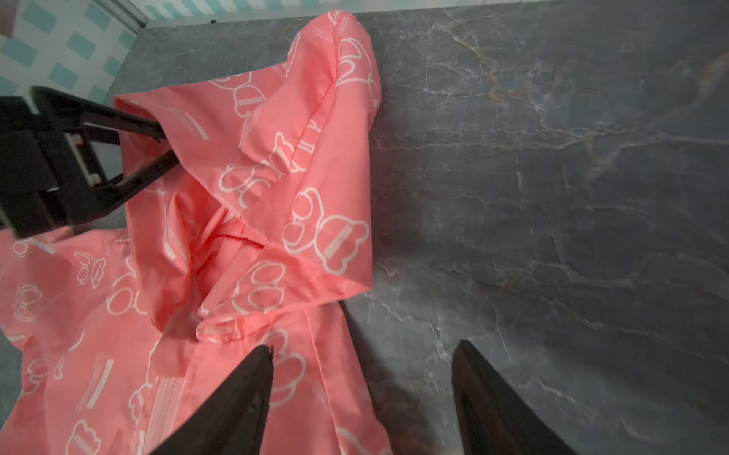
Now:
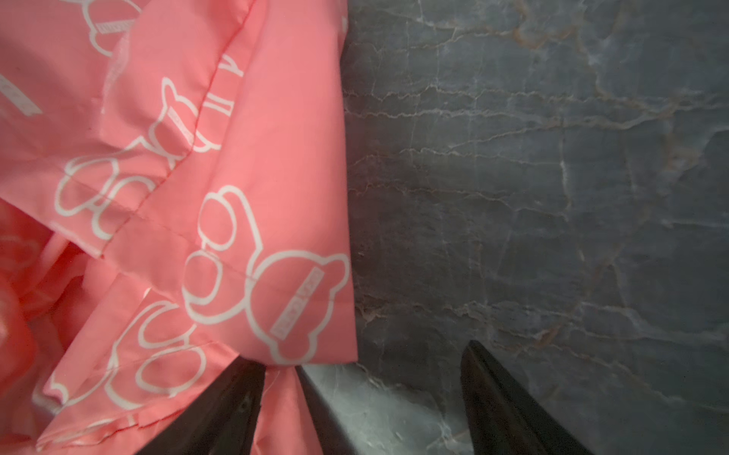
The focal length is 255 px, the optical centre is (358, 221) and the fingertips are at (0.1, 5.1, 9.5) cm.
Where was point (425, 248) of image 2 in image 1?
[427, 229]
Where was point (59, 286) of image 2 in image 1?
[205, 256]
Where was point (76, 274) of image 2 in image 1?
[214, 250]
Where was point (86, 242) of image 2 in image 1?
[234, 208]
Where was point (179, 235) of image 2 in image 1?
[280, 215]
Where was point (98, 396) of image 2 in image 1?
[228, 305]
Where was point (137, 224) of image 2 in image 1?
[260, 204]
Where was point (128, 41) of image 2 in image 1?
[259, 110]
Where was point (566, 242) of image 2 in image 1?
[521, 222]
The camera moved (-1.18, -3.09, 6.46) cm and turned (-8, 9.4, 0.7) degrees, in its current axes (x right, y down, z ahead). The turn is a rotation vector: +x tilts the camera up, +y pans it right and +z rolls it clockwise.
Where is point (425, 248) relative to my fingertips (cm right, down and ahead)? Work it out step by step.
In image 1: (427, 229)
Lens distortion: small
With the camera's turn undone = (427, 229) rotated by (8, -9.4, -0.7) degrees = (384, 193)
Parallax in y = 193 - 248 = -55 px
Pixels from centre = 193 - 221 = -28 px
Depth = (focal length * move down - pixels from centre * move ahead) / parallax = (255 * (-3.09) - (-28) * 6.46) / (-55) = (-787.95 - (-180.88)) / (-55) = -607.07 / (-55) = 11.0 cm
Right of the camera = (x - centre x) * depth / focal length = (425 - 358) * 11.0 / 255 = 2.9 cm
Down from the camera = (y - centre y) * depth / focal length = (248 - 221) * 11.0 / 255 = 1.2 cm
From the fingertips = (right, down, depth) - fingertips = (2.9, 1.2, 11.0) - (0.1, 5.1, 9.5) = (2.8, -3.9, 1.5) cm
Would the fingertips close on that exact spot? no
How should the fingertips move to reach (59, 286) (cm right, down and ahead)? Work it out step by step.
In image 1: (205, 256)
Lens distortion: small
With the camera's turn undone = (205, 256) rotated by (8, -9.4, -0.7) degrees = (144, 225)
Parallax in x = 144 - 59 = 85 px
Pixels from centre = 144 - 358 = -214 px
Depth = (focal length * move right - pixels from centre * move ahead) / parallax = (255 * (-1.18) - (-214) * 6.46) / 85 = (-300.9 - (-1382.44)) / 85 = 1081.54 / 85 = 12.7 cm
Right of the camera: about -15.0 cm
Down from the camera: about 3.1 cm
From the fingertips = (right, down, depth) - fingertips = (-15.0, 3.1, 12.7) - (0.1, 5.1, 9.5) = (-15.1, -2.0, 3.2) cm
Would the fingertips close on that exact spot? no
